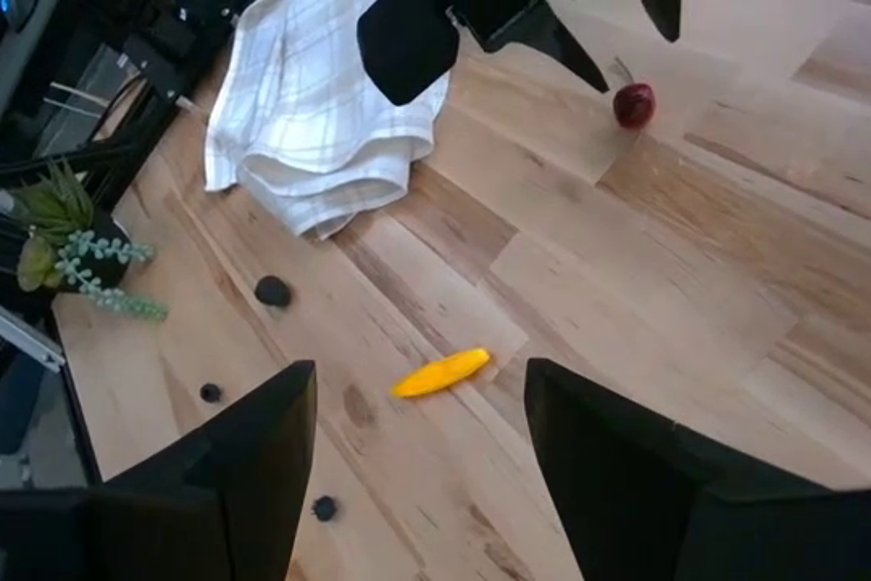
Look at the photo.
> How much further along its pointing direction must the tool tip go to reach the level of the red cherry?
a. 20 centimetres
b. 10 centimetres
a
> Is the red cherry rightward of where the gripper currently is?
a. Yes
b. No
a
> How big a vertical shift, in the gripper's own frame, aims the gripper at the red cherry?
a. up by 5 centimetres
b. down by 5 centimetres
a
